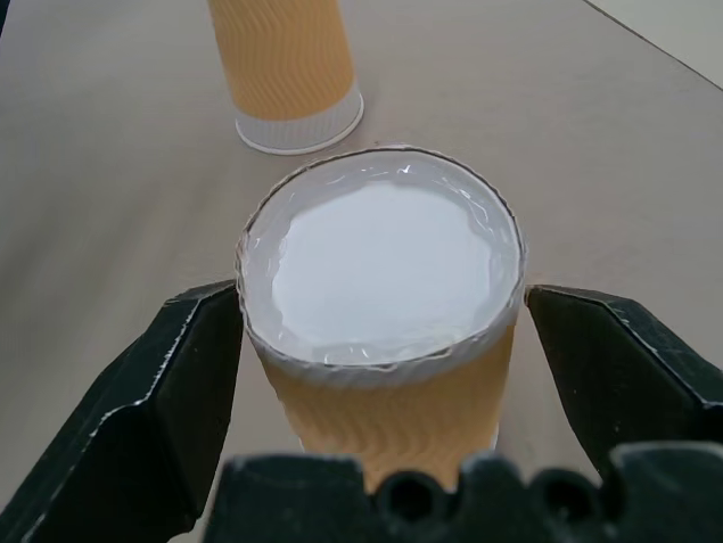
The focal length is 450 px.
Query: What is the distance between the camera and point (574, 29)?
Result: approximately 28.1 centimetres
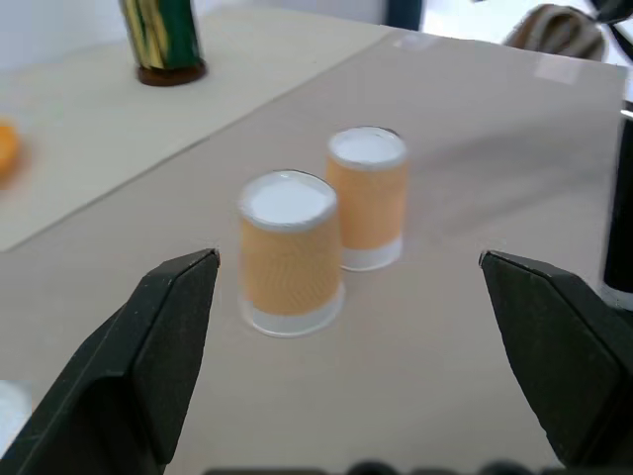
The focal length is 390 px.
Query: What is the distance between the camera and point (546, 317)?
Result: approximately 7.6 centimetres
